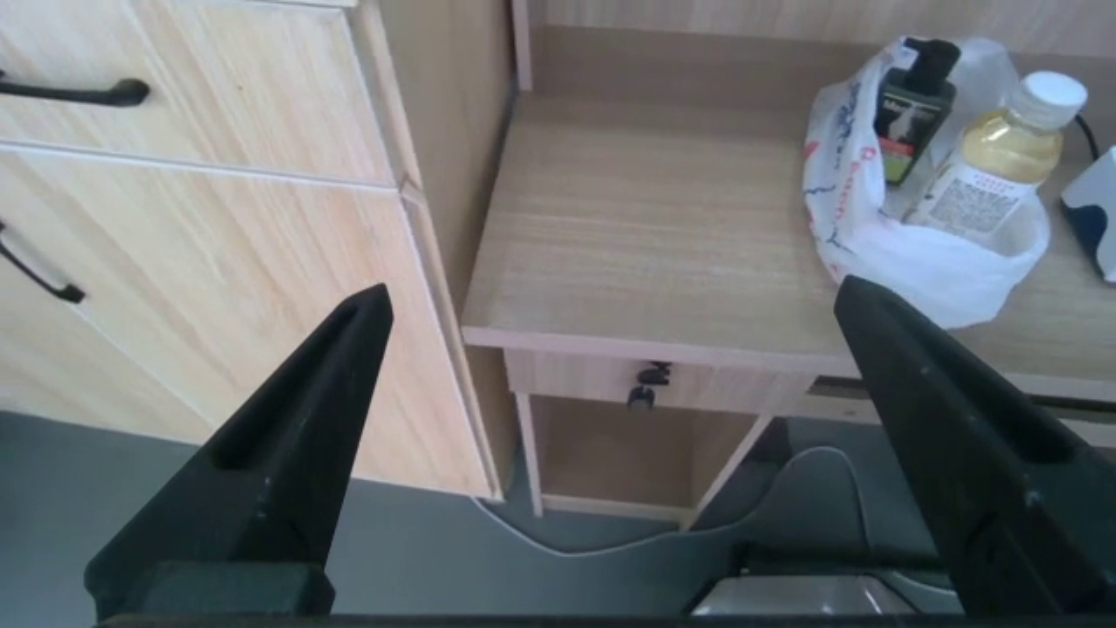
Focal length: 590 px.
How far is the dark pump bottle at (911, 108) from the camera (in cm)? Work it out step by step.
Actual span ≈ 6.1 cm
Edge pixels: (879, 92), (940, 123)
Span in the image = √((940 - 879)² + (123 - 92)²) = 68 px
Depth = focal length · actual span / span in the image = 590 · 6.1 / 68 = 52.9 cm
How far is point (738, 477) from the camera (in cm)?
115.9
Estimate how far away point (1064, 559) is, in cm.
7.0
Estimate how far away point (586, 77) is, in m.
0.69
